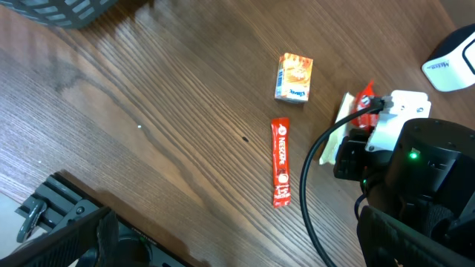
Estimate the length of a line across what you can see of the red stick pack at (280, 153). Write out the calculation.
Actual size ≈ 15.5 cm
Edge pixels: (280, 118), (281, 205)
Size in pixels = √((281 - 280)² + (205 - 118)²) = 87 px
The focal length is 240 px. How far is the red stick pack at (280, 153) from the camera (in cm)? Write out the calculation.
Depth = focal length × actual size / size in pixels = 240 × 15.5 / 87 = 42.8 cm
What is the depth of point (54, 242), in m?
0.066
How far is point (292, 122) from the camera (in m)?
0.431
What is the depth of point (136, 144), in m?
0.357
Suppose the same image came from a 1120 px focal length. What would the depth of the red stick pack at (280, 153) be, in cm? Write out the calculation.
Depth = focal length × actual size / size in pixels = 1120 × 15.5 / 87 = 199.5 cm
